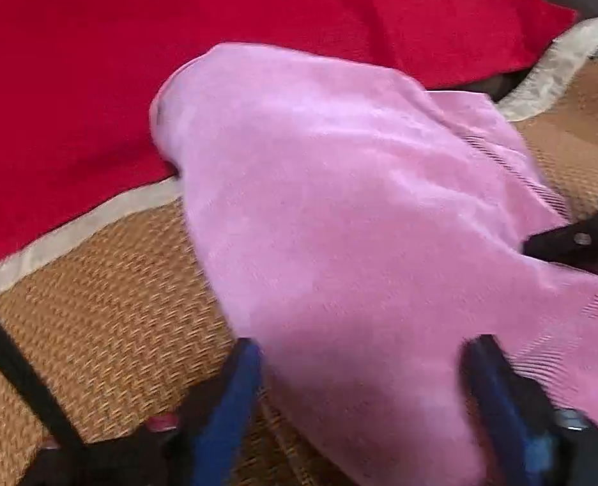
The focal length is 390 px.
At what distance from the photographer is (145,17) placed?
32.5 centimetres

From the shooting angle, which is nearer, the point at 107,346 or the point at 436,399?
the point at 436,399

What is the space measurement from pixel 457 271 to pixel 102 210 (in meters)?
0.293

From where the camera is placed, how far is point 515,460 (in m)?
0.064

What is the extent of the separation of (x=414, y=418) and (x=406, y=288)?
4.2cm

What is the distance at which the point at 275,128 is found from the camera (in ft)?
0.561

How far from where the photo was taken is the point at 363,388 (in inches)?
4.42

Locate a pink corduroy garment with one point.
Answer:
[363, 238]

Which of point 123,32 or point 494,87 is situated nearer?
point 123,32

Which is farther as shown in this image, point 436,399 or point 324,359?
point 324,359

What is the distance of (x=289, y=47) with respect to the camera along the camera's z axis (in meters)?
0.358

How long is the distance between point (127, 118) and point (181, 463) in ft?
1.126

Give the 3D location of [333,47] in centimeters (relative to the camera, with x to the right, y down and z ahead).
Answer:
(3.0, -20.2, 36.7)

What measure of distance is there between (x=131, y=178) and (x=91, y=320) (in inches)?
6.22

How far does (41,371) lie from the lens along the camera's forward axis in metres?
0.192

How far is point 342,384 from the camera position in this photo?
11.7 cm

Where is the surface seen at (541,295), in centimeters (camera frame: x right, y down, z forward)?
(7.8, 1.8, 10.9)

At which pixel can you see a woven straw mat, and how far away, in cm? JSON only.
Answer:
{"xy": [64, 314], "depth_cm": 22.7}

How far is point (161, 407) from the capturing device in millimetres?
161
